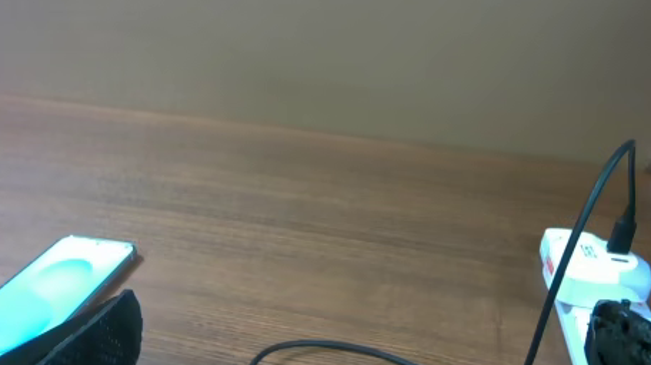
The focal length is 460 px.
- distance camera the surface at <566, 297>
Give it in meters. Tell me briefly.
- Along the camera's viewing axis, the surface at <566, 297> is 0.326m out.
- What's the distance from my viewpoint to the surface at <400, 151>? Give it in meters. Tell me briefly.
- The depth of the surface at <400, 151> is 0.603m.
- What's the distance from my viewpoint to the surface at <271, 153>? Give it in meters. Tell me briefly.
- Looking through the camera, the surface at <271, 153> is about 0.586m away.
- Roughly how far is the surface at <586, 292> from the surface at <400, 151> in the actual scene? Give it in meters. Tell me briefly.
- distance from the surface at <586, 292> to the surface at <400, 151> is roughly 0.321m
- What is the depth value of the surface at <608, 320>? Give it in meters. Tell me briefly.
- Measured from the camera, the surface at <608, 320> is 0.085m away.
